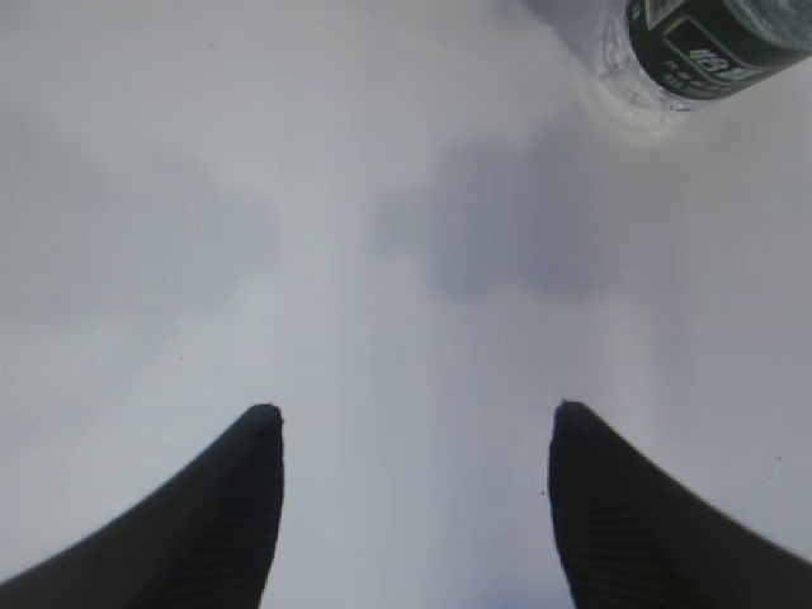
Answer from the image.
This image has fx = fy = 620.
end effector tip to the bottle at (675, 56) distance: 17.4 cm
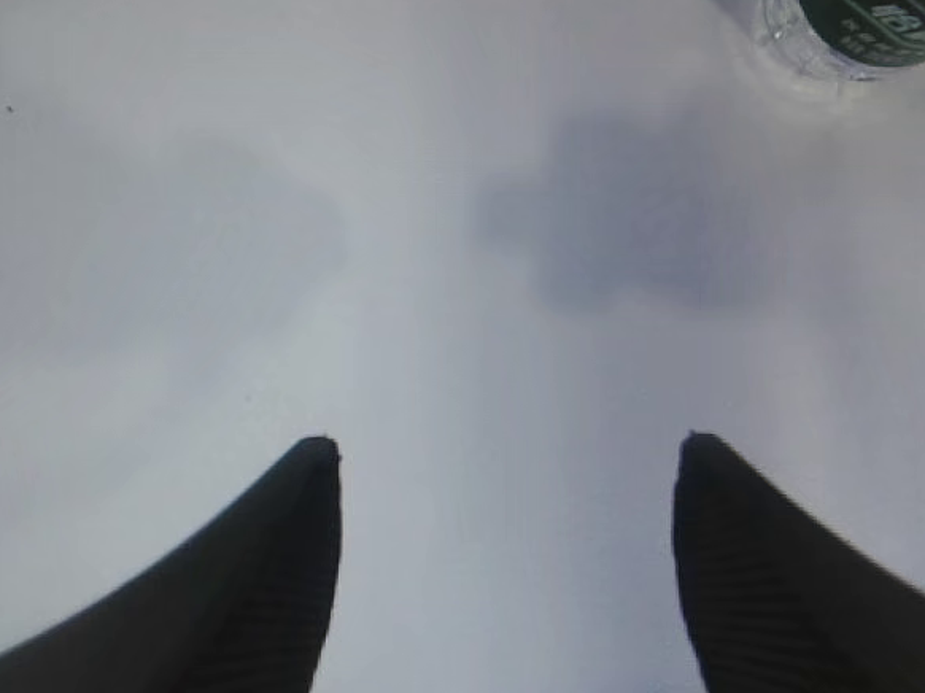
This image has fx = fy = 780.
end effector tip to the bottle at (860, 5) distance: 17.4 cm
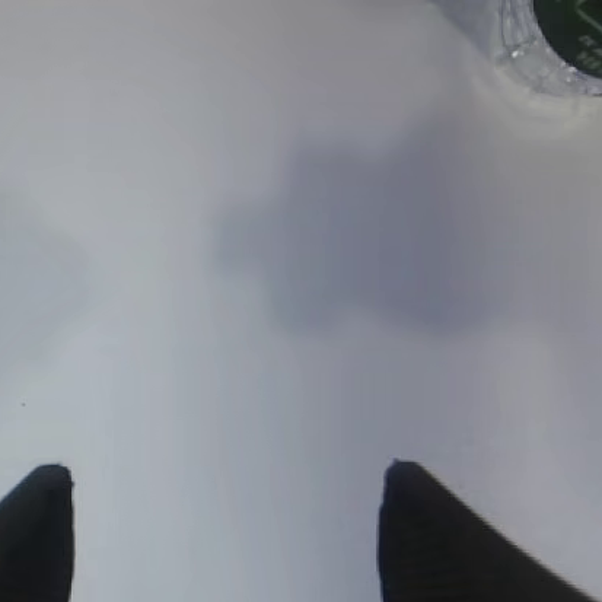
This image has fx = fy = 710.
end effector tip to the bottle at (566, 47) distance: 18.9 cm
